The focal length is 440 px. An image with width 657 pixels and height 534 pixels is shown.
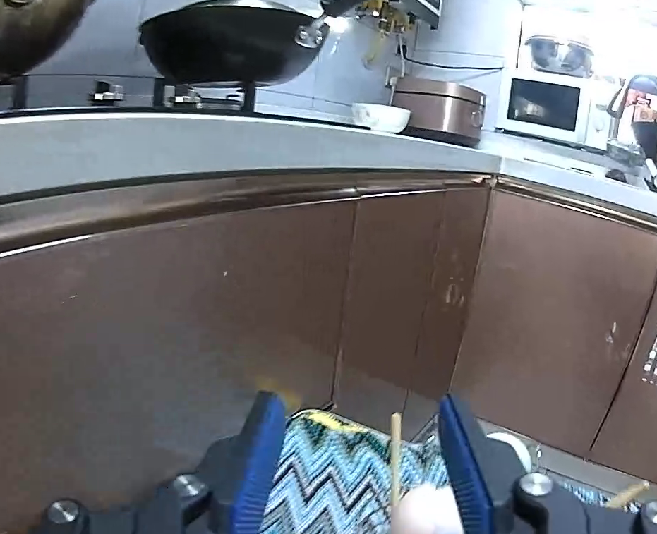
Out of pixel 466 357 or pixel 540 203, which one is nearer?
pixel 540 203

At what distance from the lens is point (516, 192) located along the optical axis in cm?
95.3

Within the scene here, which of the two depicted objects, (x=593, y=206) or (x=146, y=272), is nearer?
(x=146, y=272)

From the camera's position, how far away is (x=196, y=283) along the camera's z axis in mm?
350

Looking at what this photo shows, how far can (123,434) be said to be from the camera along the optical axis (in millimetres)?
318

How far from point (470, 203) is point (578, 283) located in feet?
1.091

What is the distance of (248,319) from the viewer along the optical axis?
1.370 ft

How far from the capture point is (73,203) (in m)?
0.242

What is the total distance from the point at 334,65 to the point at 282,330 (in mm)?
1045

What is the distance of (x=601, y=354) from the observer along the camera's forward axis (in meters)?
0.882

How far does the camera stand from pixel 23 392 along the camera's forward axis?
0.236 metres

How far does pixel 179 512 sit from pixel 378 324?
2.004 ft

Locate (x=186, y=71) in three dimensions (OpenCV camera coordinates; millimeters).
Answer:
(-222, -302, 598)

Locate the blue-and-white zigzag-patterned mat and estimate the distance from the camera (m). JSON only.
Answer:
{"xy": [291, 527], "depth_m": 0.346}

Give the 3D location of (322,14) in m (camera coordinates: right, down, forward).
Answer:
(-0.014, -0.366, 0.553)

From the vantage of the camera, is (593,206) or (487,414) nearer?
(593,206)

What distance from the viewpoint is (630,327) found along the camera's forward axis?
0.827 metres

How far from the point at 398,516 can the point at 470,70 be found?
1593 mm
